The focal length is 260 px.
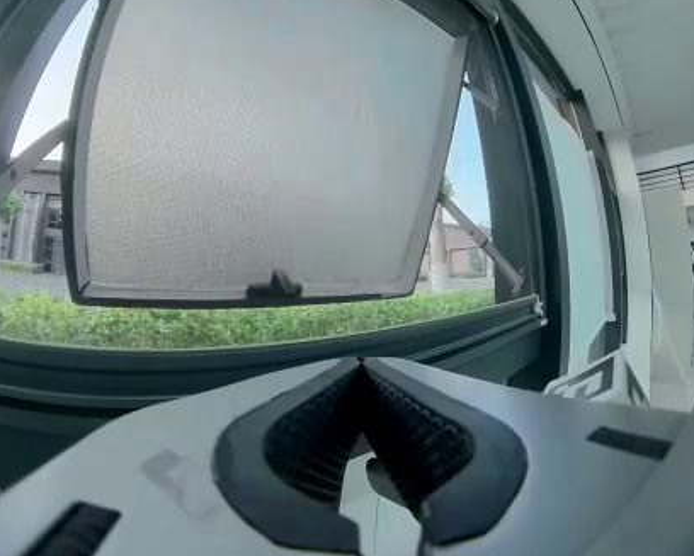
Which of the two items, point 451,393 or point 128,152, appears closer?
point 451,393

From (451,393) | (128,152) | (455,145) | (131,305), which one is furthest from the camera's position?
(455,145)

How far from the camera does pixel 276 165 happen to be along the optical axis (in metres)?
0.457

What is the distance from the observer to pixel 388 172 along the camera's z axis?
571mm

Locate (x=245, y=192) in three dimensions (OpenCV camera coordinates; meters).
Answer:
(-0.193, -0.156, 0.451)

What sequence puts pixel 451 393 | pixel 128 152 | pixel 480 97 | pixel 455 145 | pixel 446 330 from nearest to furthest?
pixel 451 393 → pixel 446 330 → pixel 128 152 → pixel 480 97 → pixel 455 145

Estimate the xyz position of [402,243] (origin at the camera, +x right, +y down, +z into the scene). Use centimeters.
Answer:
(14.8, -8.9, 67.1)

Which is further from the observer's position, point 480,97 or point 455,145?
point 455,145

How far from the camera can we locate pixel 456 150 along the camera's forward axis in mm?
599

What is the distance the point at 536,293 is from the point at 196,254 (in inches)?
25.72

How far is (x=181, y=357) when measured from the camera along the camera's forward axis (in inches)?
6.30

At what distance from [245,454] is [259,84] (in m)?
0.527

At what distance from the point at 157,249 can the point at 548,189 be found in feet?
2.513

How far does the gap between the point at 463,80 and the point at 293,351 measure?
0.742 meters

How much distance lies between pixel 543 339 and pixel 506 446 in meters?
0.540

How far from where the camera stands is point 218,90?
352mm

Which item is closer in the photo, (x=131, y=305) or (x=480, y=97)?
(x=131, y=305)

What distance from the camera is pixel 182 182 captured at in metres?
0.393

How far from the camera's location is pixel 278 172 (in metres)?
0.462

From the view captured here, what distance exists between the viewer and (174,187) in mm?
389

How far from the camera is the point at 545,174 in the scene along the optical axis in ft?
1.356

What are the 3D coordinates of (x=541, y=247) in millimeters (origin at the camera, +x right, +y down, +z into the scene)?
(382, -48, 430)

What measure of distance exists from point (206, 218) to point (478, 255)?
596 millimetres
